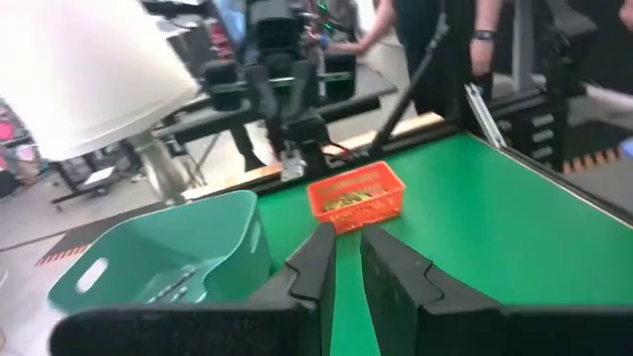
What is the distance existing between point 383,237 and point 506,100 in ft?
2.726

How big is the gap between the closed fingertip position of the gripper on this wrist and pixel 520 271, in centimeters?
36.6

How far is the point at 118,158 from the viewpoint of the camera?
13.373 feet

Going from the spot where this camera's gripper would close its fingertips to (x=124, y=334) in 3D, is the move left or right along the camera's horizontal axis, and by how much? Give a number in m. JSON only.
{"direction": "left", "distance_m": 0.032}

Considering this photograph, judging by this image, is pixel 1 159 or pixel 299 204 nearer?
pixel 299 204

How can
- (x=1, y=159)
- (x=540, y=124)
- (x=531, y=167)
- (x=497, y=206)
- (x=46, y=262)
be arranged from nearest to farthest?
(x=497, y=206)
(x=531, y=167)
(x=540, y=124)
(x=46, y=262)
(x=1, y=159)

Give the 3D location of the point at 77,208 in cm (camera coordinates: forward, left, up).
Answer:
(357.1, 272.4, -30.7)

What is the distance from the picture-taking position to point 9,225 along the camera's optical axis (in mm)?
3688

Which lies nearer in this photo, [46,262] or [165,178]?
[165,178]

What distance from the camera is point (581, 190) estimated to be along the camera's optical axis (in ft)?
1.525

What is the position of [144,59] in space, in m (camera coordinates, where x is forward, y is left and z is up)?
(0.458, 0.252, 0.175)

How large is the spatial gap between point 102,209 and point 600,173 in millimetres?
4111

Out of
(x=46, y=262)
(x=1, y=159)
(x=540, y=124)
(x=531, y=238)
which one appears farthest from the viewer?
(x=1, y=159)

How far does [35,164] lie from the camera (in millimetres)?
4548

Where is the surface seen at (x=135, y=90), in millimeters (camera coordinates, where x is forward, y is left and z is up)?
(449, 259, 128)

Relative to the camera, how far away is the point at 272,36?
37.8 centimetres

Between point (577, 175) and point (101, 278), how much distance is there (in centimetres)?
207.2

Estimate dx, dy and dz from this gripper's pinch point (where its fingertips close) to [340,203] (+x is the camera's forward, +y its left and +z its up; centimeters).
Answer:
(50.1, -3.0, -2.3)

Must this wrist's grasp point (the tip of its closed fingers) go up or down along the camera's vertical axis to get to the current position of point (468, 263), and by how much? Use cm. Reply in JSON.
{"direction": "down", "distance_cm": 8.8}

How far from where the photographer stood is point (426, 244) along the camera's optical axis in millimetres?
462

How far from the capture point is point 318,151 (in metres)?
0.744

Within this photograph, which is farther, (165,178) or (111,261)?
(165,178)

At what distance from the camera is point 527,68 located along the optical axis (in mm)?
2080

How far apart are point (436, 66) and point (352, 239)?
0.415m

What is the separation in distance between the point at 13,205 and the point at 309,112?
5552 mm

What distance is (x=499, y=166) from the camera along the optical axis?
1.884 ft

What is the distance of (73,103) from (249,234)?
0.291m
